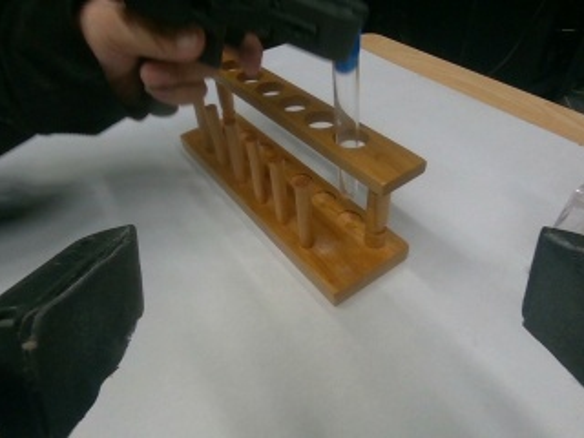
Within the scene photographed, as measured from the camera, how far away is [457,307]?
254 millimetres

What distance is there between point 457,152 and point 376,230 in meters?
0.166

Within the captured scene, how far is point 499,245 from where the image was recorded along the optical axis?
29.0cm

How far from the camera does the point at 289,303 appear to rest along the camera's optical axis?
263 millimetres

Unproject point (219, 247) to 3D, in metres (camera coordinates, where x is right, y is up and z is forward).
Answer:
(-0.055, -0.022, 0.304)

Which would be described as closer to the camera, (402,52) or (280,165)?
(280,165)

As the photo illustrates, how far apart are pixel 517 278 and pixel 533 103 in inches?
11.98

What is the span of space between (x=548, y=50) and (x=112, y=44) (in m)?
1.665

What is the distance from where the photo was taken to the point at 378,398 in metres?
0.216

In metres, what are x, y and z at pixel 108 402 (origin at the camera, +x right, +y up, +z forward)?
(-0.103, -0.103, 0.222)

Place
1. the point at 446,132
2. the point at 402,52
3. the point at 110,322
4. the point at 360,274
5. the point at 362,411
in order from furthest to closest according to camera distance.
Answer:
the point at 402,52
the point at 446,132
the point at 360,274
the point at 362,411
the point at 110,322

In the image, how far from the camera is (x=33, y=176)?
1.262 ft

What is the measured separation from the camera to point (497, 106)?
18.50 inches

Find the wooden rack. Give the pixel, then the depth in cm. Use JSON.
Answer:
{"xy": [298, 183], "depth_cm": 25.1}

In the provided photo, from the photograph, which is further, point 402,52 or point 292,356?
point 402,52

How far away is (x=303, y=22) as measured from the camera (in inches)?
7.62

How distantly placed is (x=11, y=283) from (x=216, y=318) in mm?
159

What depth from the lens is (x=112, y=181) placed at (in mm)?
372
